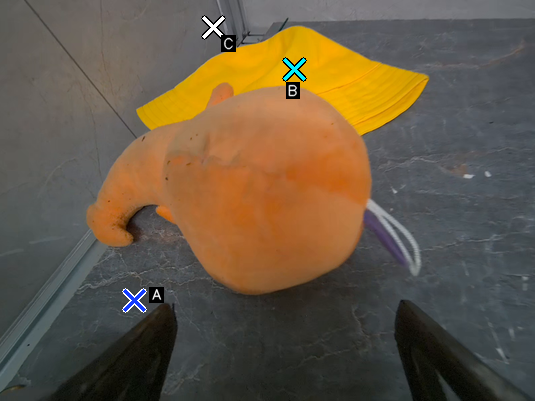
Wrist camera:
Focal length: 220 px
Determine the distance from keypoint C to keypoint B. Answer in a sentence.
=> The actual distance between keypoint C and keypoint B is close to 23.9 cm.
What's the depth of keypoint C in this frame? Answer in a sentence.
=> The depth of keypoint C is 37.9 cm.
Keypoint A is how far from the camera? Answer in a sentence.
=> The camera sees keypoint A at a depth of 16.6 cm.
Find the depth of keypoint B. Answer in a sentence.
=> The camera depth at keypoint B is 23.2 cm.
